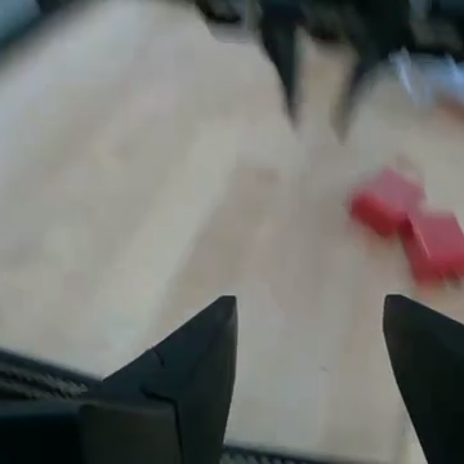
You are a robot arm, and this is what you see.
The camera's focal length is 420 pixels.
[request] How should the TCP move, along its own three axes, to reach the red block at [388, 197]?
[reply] Right by 9.4 cm, down by 3.9 cm, forward by 26.4 cm.
